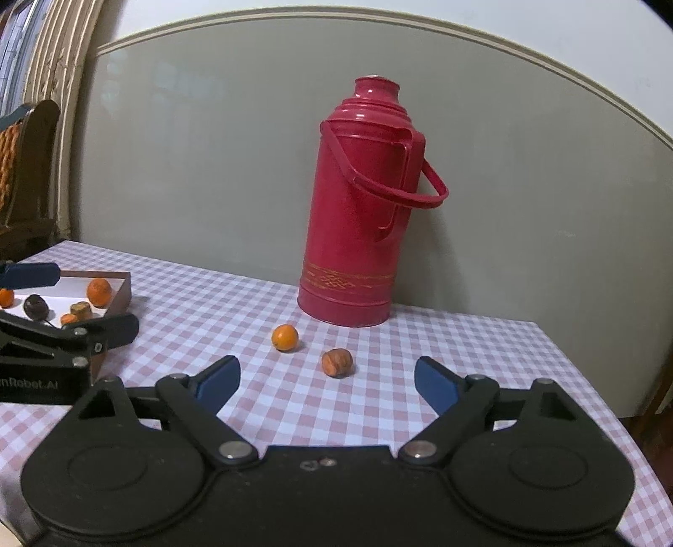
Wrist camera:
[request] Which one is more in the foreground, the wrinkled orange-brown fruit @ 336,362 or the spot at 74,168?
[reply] Pretty sure it's the wrinkled orange-brown fruit @ 336,362.
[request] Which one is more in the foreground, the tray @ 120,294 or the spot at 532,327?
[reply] Pretty sure it's the tray @ 120,294.
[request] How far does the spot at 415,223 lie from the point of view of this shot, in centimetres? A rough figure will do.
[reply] Depth: 54 centimetres.
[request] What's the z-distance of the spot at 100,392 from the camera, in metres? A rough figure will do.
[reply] Its depth is about 0.07 metres.
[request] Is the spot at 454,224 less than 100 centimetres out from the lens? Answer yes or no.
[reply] Yes.
